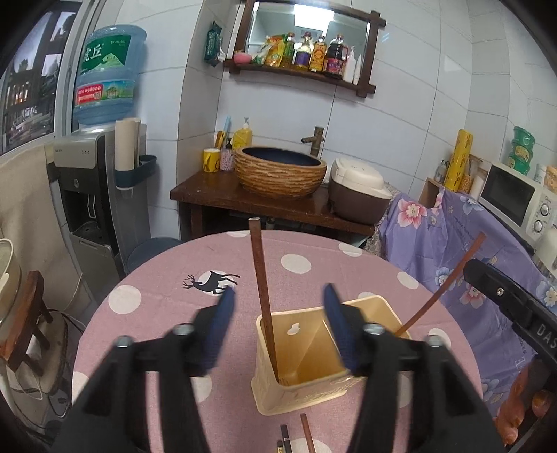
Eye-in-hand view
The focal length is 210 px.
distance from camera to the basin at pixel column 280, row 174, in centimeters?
Estimated at 70.8 centimeters.
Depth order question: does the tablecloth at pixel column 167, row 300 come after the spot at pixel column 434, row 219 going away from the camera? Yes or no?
No
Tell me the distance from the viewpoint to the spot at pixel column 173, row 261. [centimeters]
The spot at pixel column 173, row 261 sits about 41.7 centimeters away.
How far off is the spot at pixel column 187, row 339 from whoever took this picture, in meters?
I'd estimate 0.069 meters.
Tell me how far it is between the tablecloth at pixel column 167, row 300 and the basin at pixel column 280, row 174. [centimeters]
Around 53.4 centimeters.
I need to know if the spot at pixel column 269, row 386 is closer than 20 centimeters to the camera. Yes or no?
Yes
